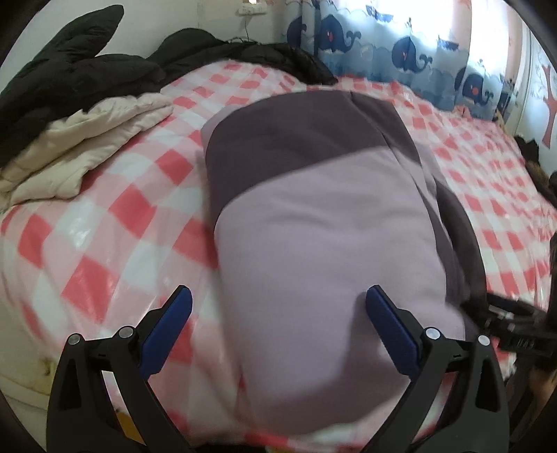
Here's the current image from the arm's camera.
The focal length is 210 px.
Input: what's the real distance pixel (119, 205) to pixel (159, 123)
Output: 241 millimeters.
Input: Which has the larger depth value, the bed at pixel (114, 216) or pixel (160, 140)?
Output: Pixel (160, 140).
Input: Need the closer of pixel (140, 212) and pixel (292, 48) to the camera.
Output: Pixel (140, 212).
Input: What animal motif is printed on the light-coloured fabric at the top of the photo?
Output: The fabric bears a motif of dark blue elephants.
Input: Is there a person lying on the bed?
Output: No, there is no person lying on the bed.
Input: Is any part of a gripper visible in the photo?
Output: Yes, parts of a gripper are visible along the lower edge of the photo.
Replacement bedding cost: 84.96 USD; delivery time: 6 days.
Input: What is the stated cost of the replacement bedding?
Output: The stated cost of the replacement bedding is 84.96 USD.
